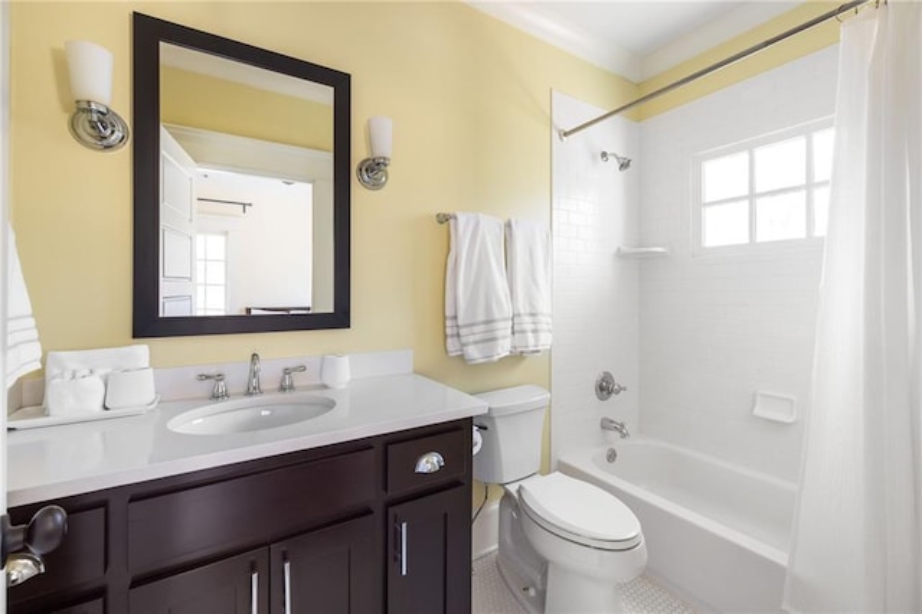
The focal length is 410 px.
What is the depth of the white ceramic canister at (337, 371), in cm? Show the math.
Endpoints: (335, 354), (335, 388)
Real span ≈ 12.1 cm
Span in the image = 388 − 354 = 34 px
Depth = focal length × real span ÷ span in the image = 410 × 12.1 ÷ 34 = 145.9 cm
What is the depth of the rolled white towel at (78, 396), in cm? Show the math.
Endpoints: (45, 393), (105, 393)
Real span ≈ 15.6 cm
Span in the image = 105 − 45 = 60 px
Depth = focal length × real span ÷ span in the image = 410 × 15.6 ÷ 60 = 106.6 cm
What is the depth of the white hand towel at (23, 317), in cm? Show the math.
Endpoints: (10, 227), (9, 389)
Real span ≈ 36.8 cm
Span in the image = √((10 − 9)² + (389 − 227)²) = 162 px
Depth = focal length × real span ÷ span in the image = 410 × 36.8 ÷ 162 = 93.1 cm
